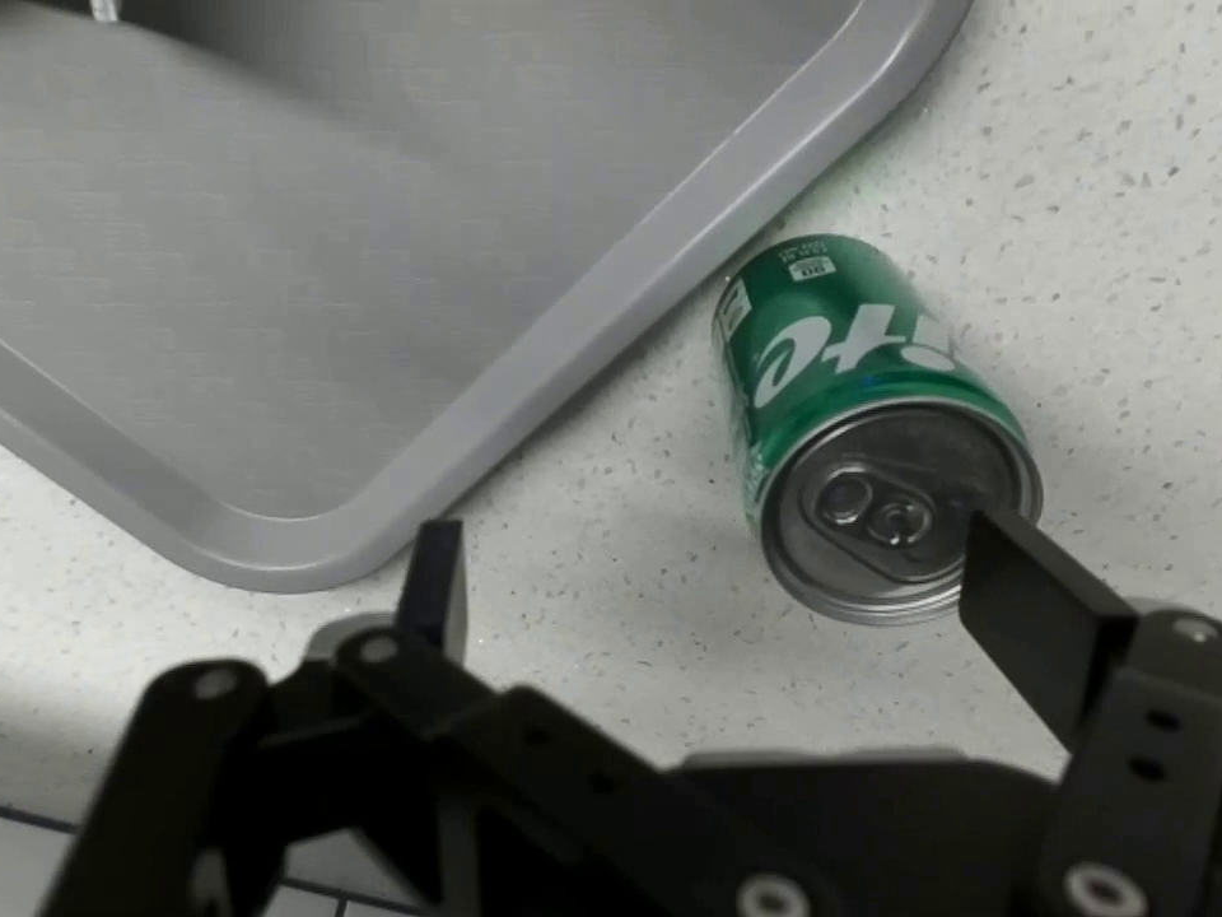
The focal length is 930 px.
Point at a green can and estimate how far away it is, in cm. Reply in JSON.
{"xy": [880, 437], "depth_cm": 17.6}
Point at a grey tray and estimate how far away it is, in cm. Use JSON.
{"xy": [257, 291], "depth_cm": 27.6}
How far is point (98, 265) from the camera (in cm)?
27.4
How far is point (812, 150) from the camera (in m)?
0.235
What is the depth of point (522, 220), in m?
0.262
